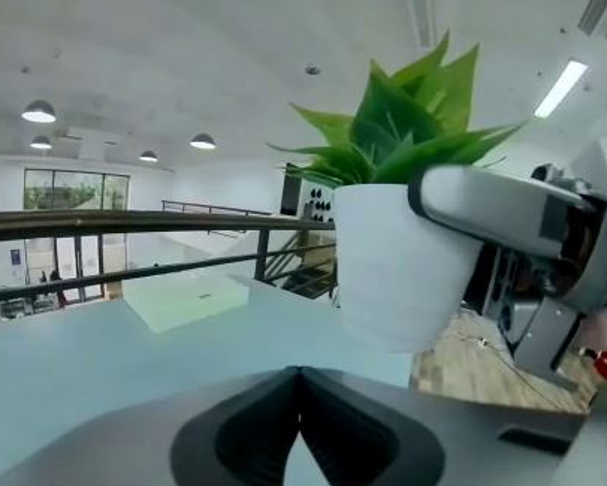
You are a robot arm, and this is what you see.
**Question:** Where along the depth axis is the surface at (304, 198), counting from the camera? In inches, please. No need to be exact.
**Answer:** Roughly 257 inches.

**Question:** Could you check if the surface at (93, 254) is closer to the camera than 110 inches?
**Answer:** No.

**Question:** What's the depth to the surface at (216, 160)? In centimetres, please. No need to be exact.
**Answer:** Roughly 599 centimetres.

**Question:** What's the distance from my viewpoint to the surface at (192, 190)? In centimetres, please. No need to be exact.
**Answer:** Roughly 648 centimetres.

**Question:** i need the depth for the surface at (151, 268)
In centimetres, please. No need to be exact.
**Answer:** Roughly 79 centimetres.

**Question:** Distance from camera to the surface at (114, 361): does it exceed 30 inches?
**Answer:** No.

